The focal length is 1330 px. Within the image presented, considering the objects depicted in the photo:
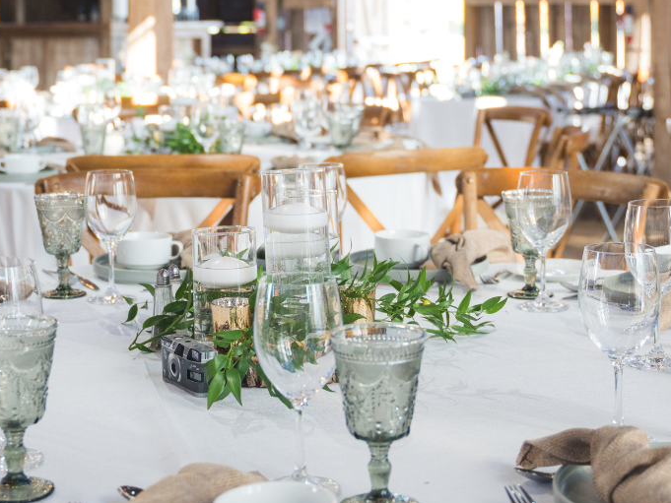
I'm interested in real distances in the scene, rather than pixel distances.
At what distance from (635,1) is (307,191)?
9.38 m

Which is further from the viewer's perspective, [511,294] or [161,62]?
[161,62]

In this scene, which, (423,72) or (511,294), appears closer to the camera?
(511,294)

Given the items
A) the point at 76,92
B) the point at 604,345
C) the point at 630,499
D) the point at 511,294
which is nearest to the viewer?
the point at 630,499

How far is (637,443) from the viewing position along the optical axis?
4.02ft

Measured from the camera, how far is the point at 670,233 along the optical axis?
212 cm

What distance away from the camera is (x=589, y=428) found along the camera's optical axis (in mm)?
1413

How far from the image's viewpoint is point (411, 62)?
43.8ft

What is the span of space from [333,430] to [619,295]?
353 mm

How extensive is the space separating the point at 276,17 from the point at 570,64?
4715 millimetres

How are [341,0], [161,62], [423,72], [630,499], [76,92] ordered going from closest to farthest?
1. [630,499]
2. [76,92]
3. [161,62]
4. [423,72]
5. [341,0]

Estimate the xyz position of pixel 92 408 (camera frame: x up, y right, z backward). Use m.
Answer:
(-0.19, -0.30, -1.62)

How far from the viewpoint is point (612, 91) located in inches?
394

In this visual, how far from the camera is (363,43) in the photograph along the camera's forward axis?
1479cm

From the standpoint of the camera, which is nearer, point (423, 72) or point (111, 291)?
point (111, 291)

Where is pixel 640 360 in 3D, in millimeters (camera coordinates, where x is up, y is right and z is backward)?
(-149, 415, -1832)

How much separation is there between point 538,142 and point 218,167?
12.2ft

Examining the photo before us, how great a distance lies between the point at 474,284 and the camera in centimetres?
230

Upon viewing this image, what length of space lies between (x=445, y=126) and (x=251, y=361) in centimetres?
697

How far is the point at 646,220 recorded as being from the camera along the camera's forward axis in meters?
2.12

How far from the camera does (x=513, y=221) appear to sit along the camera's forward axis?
7.39ft

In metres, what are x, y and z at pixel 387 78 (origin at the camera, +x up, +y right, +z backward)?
(1.43, 0.43, -11.09)

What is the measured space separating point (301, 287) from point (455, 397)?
1.58 ft
